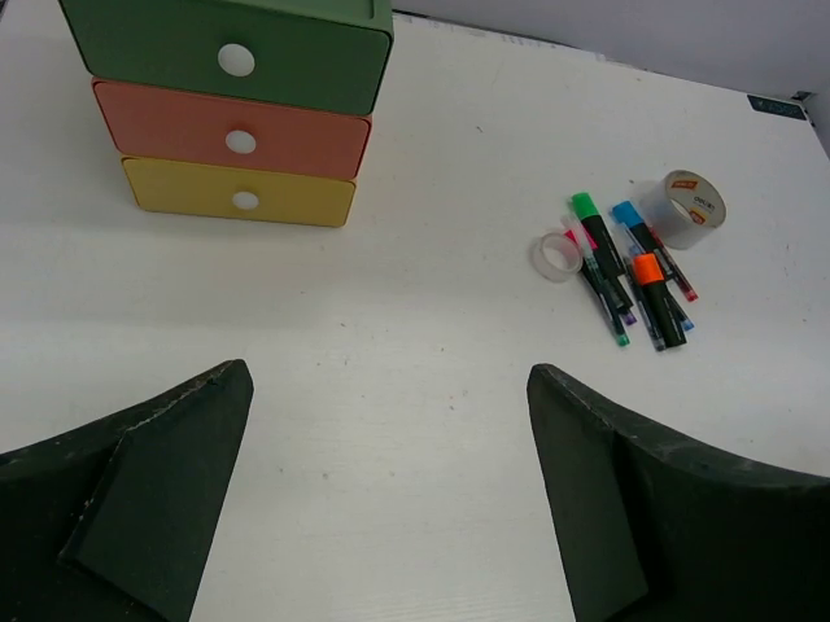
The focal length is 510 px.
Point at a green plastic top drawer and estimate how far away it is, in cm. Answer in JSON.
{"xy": [315, 55], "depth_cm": 31.7}
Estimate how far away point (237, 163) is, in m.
0.403
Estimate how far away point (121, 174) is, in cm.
46.5
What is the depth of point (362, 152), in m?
0.402
